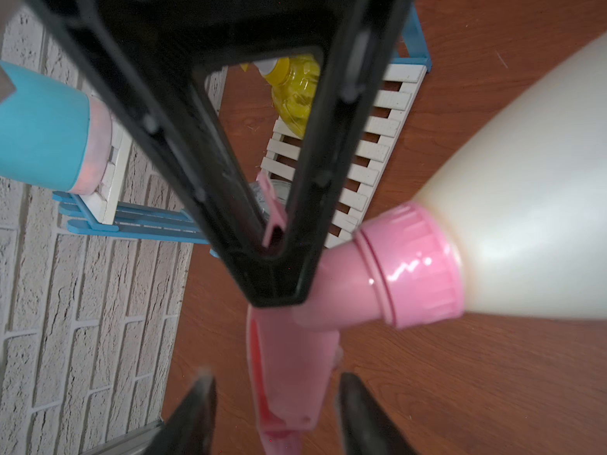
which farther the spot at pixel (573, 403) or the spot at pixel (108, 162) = spot at pixel (573, 403)
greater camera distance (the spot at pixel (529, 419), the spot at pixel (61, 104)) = spot at pixel (529, 419)
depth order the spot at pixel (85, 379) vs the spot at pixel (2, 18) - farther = spot at pixel (85, 379)
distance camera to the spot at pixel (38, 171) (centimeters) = 18.5
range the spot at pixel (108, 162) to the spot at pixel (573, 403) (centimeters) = 46.0
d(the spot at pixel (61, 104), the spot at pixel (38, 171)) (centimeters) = 5.2
